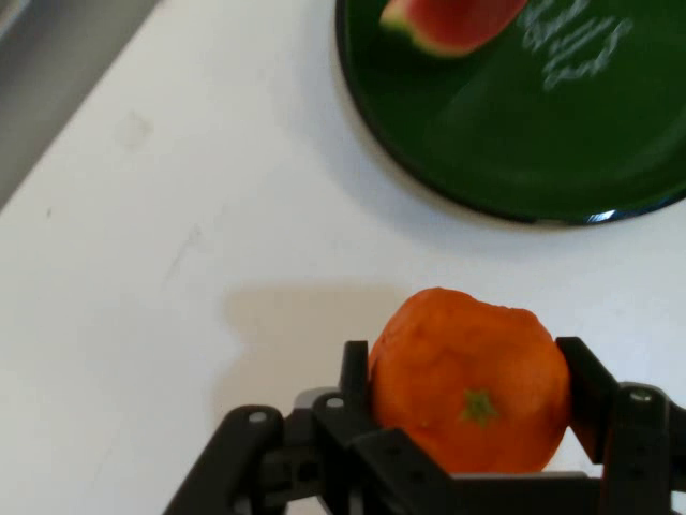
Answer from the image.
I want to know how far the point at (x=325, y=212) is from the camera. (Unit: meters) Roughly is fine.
0.36 m
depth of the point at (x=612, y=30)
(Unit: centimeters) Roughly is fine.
34 cm
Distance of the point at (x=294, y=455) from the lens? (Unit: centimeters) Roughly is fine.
13 cm
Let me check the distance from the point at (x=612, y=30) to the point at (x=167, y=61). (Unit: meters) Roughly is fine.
0.25 m
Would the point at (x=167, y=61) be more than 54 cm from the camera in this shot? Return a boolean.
False
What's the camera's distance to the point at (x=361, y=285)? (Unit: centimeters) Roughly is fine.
35 cm
